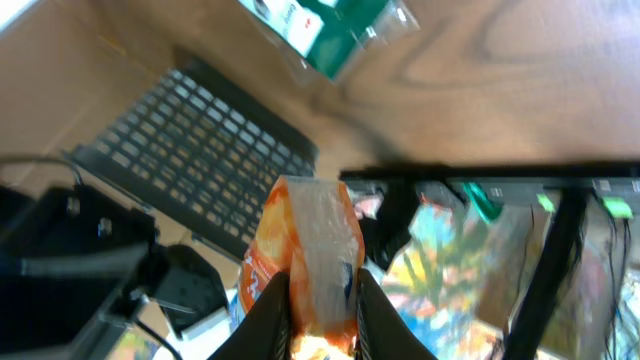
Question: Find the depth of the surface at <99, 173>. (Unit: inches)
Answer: 20.4

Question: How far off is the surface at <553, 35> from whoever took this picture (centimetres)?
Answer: 23.3

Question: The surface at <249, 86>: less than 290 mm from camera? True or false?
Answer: False

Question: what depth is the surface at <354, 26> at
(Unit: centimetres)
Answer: 27.7

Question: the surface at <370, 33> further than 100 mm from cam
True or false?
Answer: True

